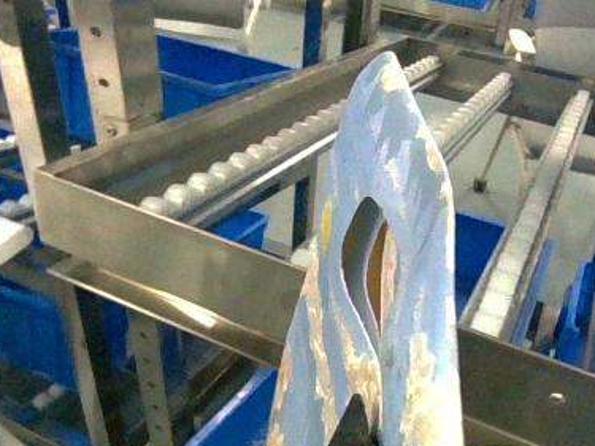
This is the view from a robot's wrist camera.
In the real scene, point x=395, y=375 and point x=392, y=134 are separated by four centimetres, point to point.
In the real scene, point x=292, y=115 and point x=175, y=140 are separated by twenty-five centimetres, point to point.
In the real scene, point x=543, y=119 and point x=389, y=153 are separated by one hundred twenty centimetres, point to point.
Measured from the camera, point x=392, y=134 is eleven centimetres away.
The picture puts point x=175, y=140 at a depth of seventy-one centimetres.
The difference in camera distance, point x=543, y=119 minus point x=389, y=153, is one hundred nine centimetres.
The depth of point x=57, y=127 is sixty-nine centimetres.
